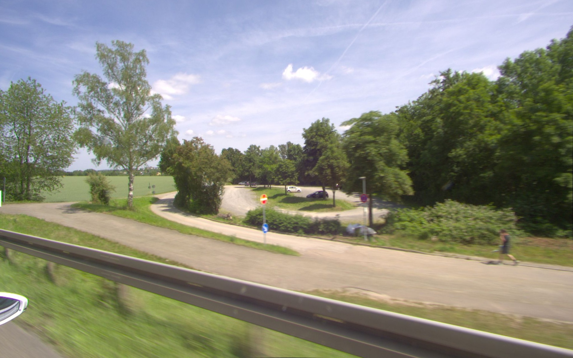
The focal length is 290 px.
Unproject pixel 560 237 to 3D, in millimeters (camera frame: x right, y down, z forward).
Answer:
(18382, 3401, 19696)

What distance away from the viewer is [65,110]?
40.4 metres

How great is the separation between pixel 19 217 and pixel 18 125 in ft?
78.0

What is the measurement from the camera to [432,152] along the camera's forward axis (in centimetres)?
3051

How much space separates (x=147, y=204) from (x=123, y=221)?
87.3 feet

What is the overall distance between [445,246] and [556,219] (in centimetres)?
1101

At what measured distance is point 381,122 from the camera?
64.7 ft

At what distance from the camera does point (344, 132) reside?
22397 mm

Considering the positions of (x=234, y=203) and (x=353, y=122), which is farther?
(x=234, y=203)

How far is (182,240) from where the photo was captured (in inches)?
707

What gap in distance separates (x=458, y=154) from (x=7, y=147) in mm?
50961

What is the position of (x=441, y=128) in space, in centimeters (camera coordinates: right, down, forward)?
(1550, -540, 2928)

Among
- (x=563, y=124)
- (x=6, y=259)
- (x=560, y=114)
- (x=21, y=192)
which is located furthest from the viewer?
(x=21, y=192)

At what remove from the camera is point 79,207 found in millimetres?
29754

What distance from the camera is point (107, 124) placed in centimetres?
2685

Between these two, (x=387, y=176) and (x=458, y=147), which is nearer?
(x=387, y=176)

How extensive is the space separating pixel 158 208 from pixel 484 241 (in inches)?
1549

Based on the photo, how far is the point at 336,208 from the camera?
122 feet

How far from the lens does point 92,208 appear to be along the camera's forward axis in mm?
28320

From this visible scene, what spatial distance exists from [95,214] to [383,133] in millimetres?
24557

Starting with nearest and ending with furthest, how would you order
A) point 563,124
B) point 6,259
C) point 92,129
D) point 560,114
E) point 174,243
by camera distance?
point 6,259 < point 174,243 < point 563,124 < point 560,114 < point 92,129

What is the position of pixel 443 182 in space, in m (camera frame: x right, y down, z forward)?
(16.82, -0.24, 31.34)

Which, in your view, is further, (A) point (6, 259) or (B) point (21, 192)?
(B) point (21, 192)
